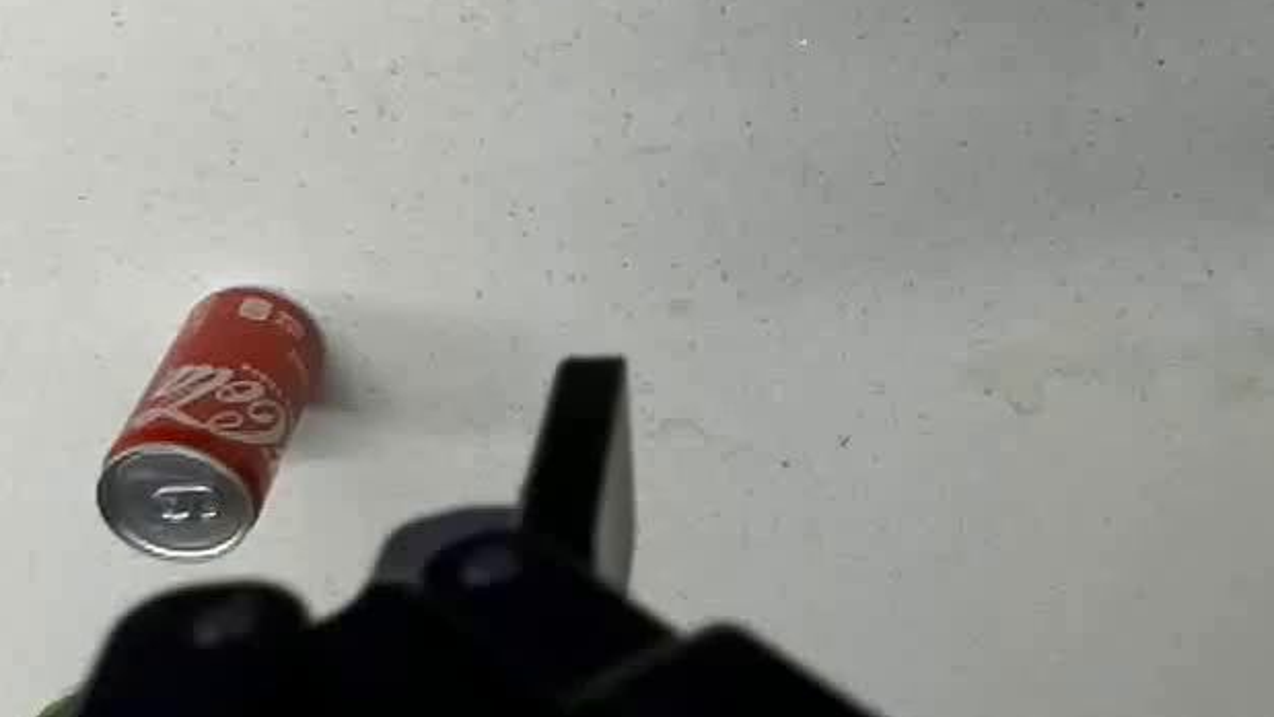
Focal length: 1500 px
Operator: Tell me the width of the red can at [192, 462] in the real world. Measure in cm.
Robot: 5 cm
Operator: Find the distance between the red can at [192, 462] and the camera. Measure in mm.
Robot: 525 mm
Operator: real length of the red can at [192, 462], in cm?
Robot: 11 cm
